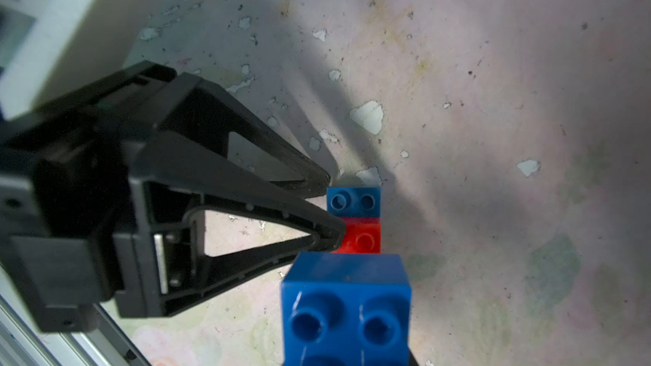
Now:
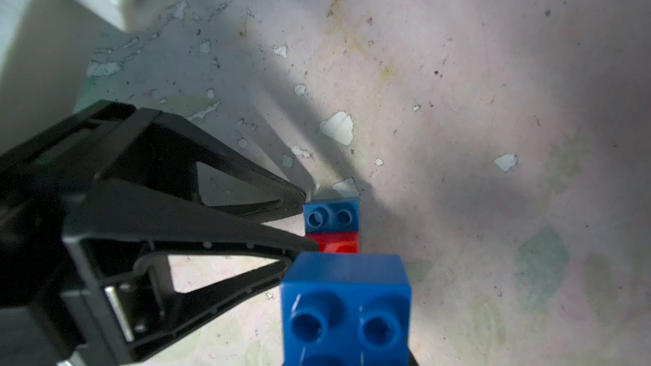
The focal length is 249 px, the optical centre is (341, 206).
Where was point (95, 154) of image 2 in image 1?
[149, 107]
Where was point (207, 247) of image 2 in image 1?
[248, 210]
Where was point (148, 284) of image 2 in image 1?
[187, 240]
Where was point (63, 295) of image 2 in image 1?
[115, 236]
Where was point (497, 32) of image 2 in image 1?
[533, 40]
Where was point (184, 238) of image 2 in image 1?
[231, 197]
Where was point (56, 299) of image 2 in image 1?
[108, 239]
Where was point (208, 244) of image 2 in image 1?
[250, 207]
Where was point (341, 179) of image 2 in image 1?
[366, 167]
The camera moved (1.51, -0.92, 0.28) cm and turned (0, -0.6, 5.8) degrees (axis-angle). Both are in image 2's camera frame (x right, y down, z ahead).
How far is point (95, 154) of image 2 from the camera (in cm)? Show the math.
Match in image 1: (149, 107)
Lens distortion: small
Without the rotation = (149, 107) rotated by (0, 0.6, -5.8) degrees = (144, 127)
Shift in x = 144 − 95 = 49 px
Pixels from centre = 144 − 341 = -197 px
Depth = (focal length × move right − pixels from centre × move ahead) ÷ shift = (249 × 1.51 − (-197) × 0.28) ÷ 49 = (375.99 − (-55.16)) ÷ 49 = 431.15 ÷ 49 = 8.8 cm
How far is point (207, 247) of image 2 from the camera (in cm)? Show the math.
Match in image 1: (248, 210)
Lens distortion: small
Without the rotation = (248, 210) rotated by (0, 0.6, -5.8) degrees = (252, 219)
Shift in x = 252 − 207 = 45 px
Pixels from centre = 252 − 341 = -89 px
Depth = (focal length × move right − pixels from centre × move ahead) ÷ shift = (249 × 1.51 − (-89) × 0.28) ÷ 45 = (375.99 − (-24.92)) ÷ 45 = 400.91 ÷ 45 = 8.9 cm
